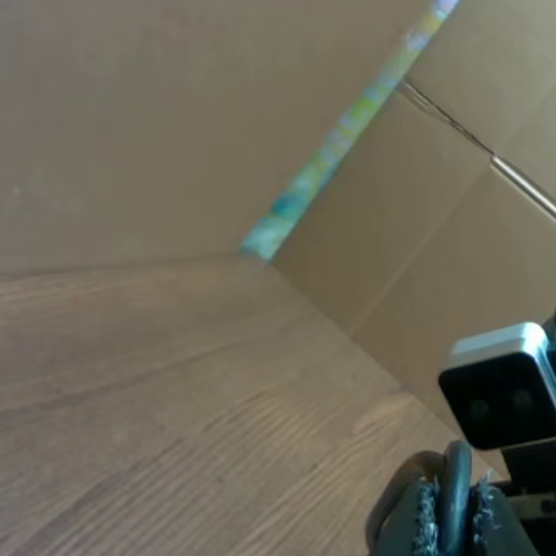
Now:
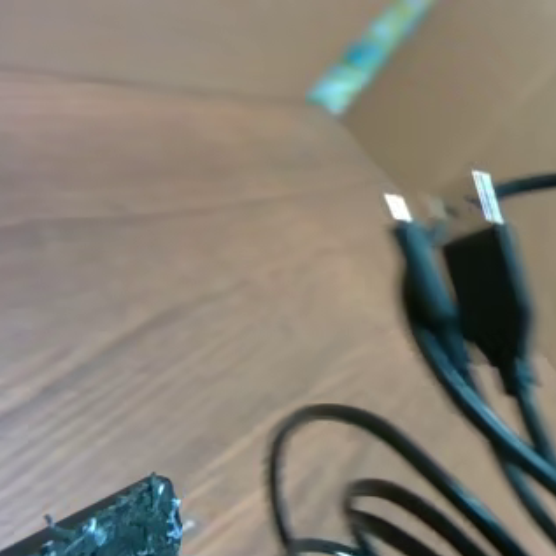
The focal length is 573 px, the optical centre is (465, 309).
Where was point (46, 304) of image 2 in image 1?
out of view
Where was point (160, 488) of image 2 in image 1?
on the gripper
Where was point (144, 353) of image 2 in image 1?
[79, 528]
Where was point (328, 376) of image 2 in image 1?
[264, 519]
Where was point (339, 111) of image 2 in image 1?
[270, 256]
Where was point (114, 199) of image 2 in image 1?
[51, 383]
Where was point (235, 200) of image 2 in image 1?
[169, 362]
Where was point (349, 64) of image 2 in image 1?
[277, 214]
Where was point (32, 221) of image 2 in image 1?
out of view
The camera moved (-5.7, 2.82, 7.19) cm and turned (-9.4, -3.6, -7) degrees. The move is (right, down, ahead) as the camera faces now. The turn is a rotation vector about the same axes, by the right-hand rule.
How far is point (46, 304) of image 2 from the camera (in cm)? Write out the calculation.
In image 1: out of view, so can't triangulate
Depth by eye: about 38.0 cm
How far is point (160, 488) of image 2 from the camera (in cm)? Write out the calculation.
In image 1: it moves with the camera, so can't triangulate
Depth by eye: about 8.9 cm
